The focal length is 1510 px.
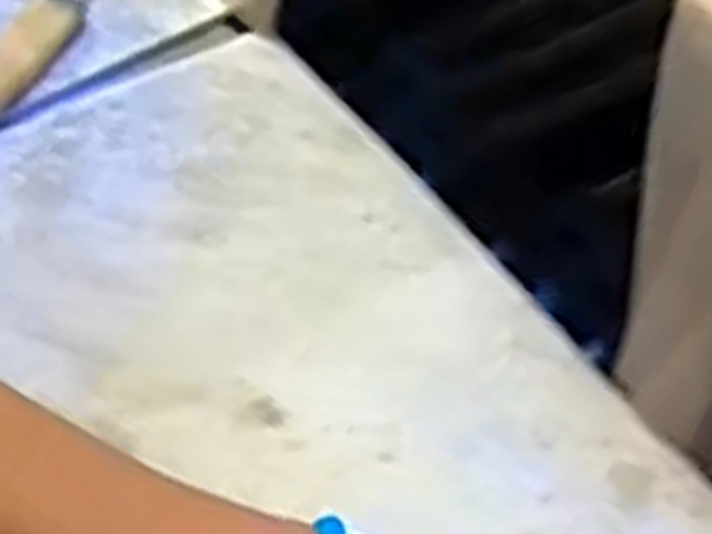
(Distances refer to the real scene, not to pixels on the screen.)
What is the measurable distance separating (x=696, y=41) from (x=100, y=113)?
33.6cm

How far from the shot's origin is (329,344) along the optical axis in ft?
2.30

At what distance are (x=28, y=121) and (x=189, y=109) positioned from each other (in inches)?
3.32

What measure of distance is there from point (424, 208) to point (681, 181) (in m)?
0.18

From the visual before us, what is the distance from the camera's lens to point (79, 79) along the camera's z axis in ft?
2.63

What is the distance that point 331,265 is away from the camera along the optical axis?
73.4cm

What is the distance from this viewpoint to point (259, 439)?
0.66 m

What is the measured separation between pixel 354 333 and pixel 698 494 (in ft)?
0.56

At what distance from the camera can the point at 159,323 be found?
2.269 ft

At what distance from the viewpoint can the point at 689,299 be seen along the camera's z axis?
63.9cm

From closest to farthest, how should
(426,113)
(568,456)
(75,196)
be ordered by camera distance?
(568,456) → (75,196) → (426,113)

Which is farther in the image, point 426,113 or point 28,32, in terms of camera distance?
point 426,113

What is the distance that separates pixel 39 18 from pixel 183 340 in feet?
0.77

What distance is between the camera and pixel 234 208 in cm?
75.1

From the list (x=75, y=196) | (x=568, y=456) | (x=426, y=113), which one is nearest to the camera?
(x=568, y=456)

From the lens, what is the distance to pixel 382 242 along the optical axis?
74.6 cm

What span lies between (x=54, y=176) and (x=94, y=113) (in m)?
0.05

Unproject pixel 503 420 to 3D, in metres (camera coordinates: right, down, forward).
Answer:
(0.066, 0.069, 0.683)

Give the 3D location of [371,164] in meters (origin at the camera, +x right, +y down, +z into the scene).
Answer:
(0.007, -0.052, 0.782)

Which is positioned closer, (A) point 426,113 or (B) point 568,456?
(B) point 568,456

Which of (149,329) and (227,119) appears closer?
(149,329)

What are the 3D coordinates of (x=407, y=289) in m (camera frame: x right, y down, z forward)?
(0.024, 0.011, 0.729)

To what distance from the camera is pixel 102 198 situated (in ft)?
2.45
